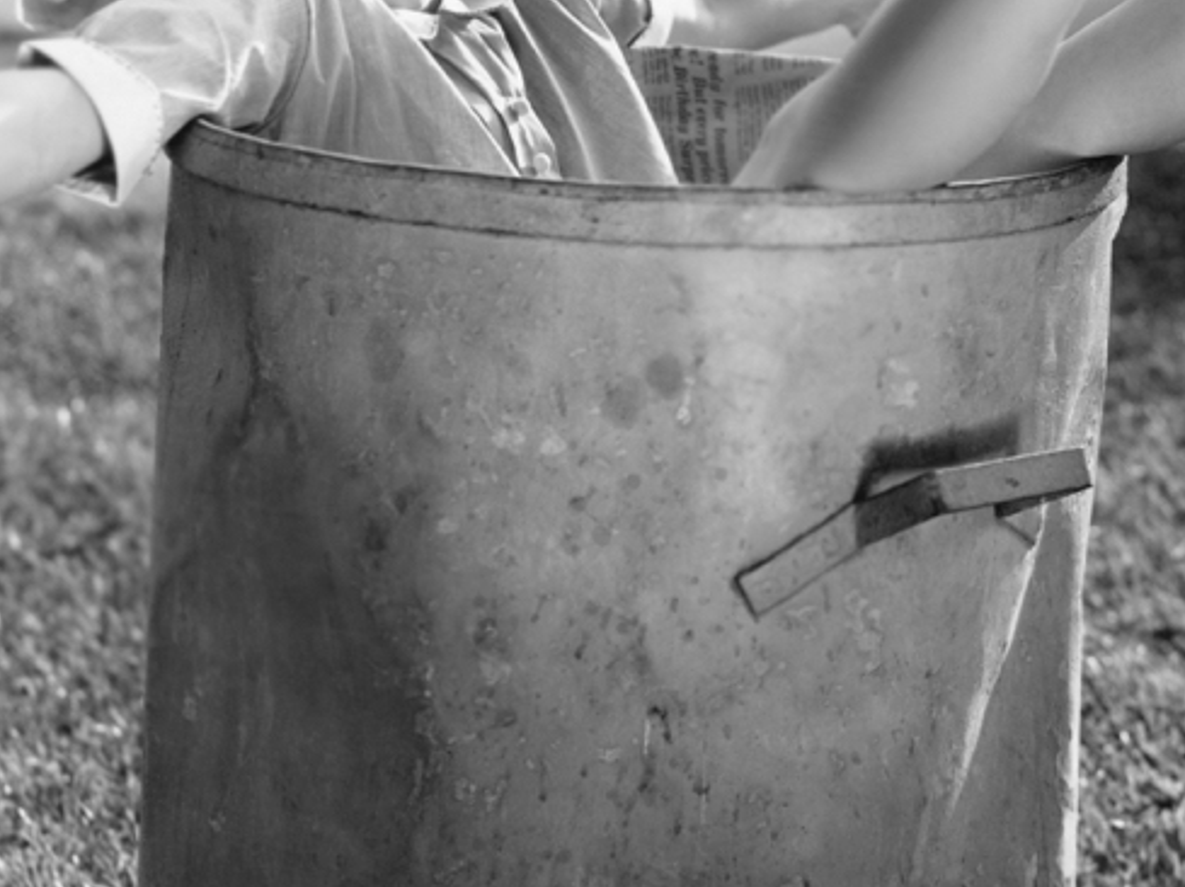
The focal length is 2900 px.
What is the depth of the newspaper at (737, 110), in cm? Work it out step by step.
Edges: (631, 64), (830, 64)
Physical span ≈ 18.3 cm
Apparent span = 830 - 631 = 199 px
Distance from the camera = focal length × physical span / apparent span = 2900 × 18.3 / 199 = 266.7 cm
